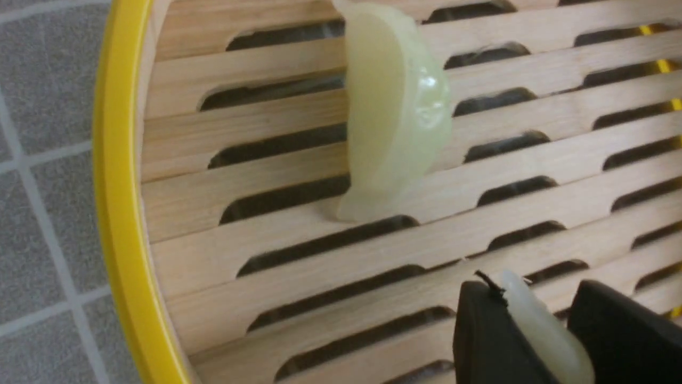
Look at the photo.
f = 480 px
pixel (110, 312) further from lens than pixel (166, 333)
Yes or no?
yes
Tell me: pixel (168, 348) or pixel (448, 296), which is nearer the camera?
pixel (168, 348)
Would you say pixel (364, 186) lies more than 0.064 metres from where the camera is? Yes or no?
yes
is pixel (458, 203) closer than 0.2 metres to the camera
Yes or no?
yes
